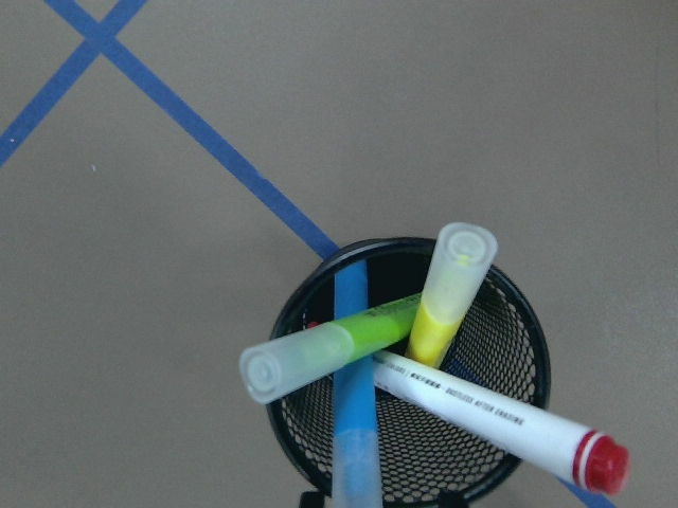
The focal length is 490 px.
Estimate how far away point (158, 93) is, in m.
0.242
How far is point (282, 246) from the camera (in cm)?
24.7
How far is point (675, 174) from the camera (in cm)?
24.7
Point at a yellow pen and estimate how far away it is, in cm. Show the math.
Pixel: (464, 251)
Edges: (425, 283), (470, 304)
Apparent size = √((470 - 425)² + (304 - 283)²) = 50 px
Actual size ≈ 1.5 cm
Depth = focal length × actual size / apparent size = 490 × 1.5 / 50 = 14.7 cm
